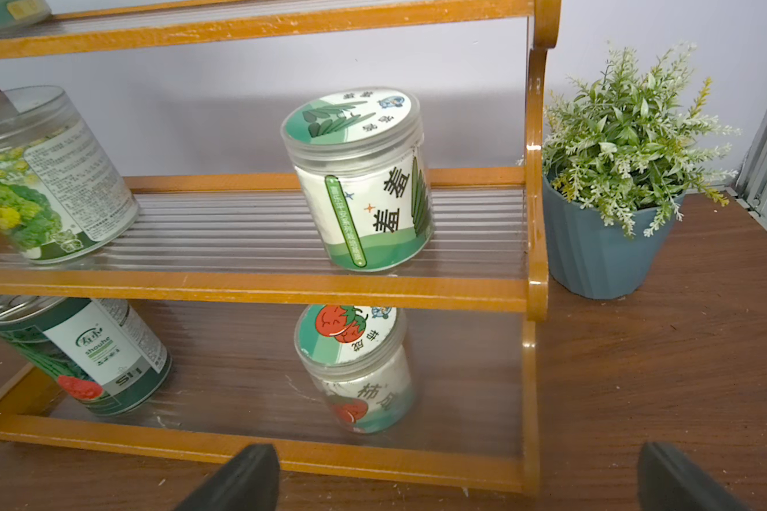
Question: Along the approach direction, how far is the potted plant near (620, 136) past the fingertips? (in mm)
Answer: 269 mm

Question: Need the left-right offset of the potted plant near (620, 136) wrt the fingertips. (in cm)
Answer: right 14.8 cm

